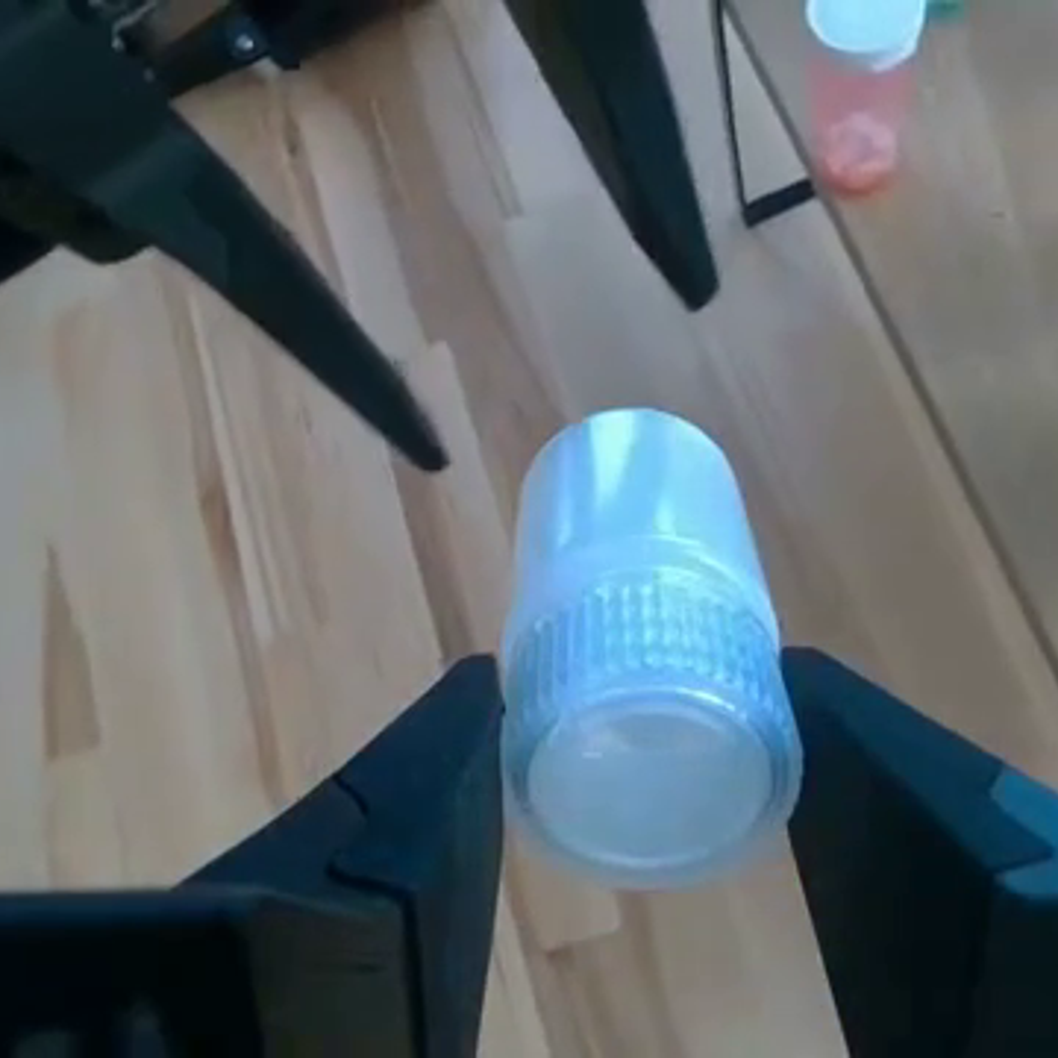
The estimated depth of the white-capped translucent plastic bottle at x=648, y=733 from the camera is 9.0cm.
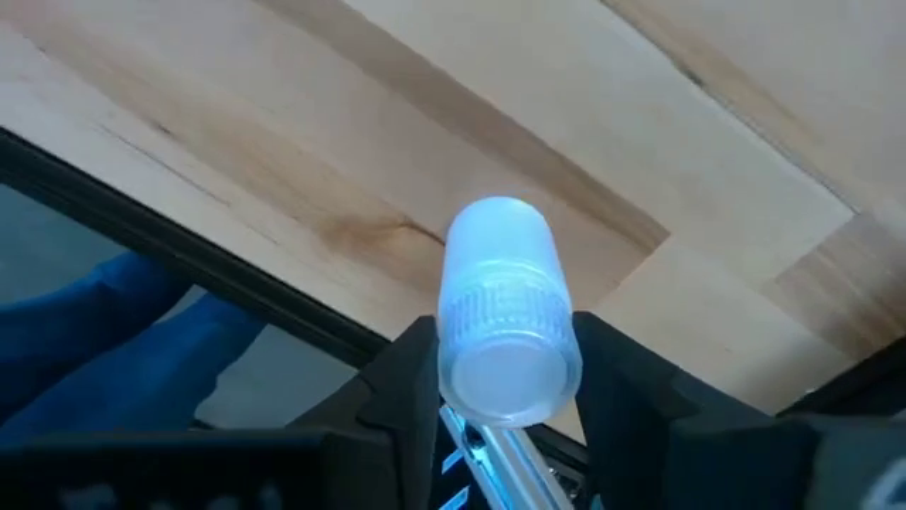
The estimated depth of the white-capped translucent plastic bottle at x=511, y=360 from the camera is 8.9cm.
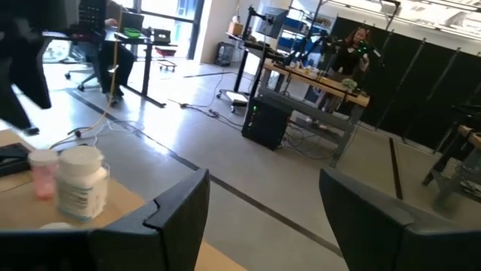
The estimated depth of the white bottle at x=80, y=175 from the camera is 26.7cm.
